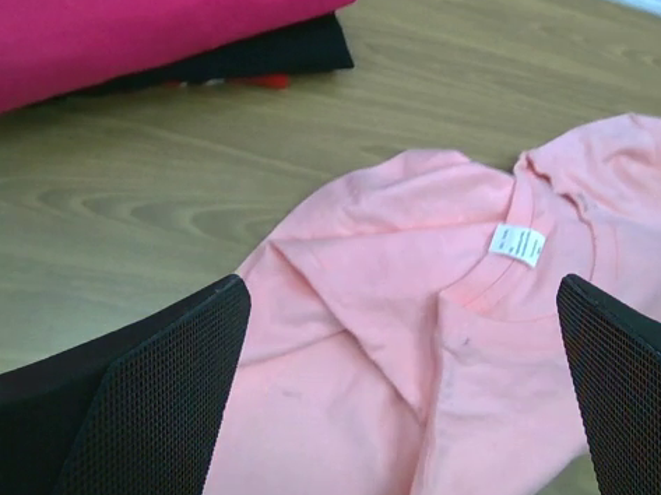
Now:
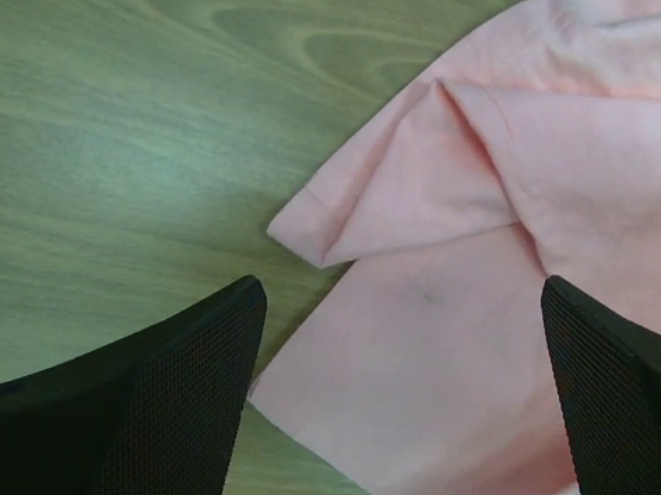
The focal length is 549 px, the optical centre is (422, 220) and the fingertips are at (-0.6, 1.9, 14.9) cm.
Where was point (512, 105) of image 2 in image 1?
[322, 249]
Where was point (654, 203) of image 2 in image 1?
[438, 296]
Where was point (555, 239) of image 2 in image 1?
[371, 333]
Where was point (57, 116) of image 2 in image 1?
[27, 284]
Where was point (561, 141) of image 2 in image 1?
[360, 266]
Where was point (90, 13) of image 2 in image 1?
[50, 220]
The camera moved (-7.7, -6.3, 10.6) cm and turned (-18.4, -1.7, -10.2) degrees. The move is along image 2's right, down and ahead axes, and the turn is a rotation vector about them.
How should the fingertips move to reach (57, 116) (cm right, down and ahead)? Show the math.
Match in image 1: (27, 284)
Lens distortion: small
Without the rotation = (27, 284) rotated by (18.4, 1.7, 10.2) degrees = (49, 36)
Parallax in y = 36 - 116 = -80 px
Pixels from centre = 36 - 220 = -184 px
Depth = (focal length * move down - pixels from centre * move ahead) / parallax = (549 * (-6.3) - (-184) * 10.6) / (-80) = (-3458.7 - (-1950.4)) / (-80) = -1508.3 / (-80) = 18.9 cm
Right of the camera = (x - centre x) * depth / focal length = (57 - 422) * 18.9 / 549 = -12.6 cm
Down from the camera = (y - centre y) * depth / focal length = (116 - 220) * 18.9 / 549 = -3.6 cm
From the fingertips = (right, down, depth) - fingertips = (-12.6, -3.6, 18.9) - (-0.6, 1.9, 14.9) = (-12.0, -5.5, 4.0) cm
If I closed now, would that point be between the fingertips? no
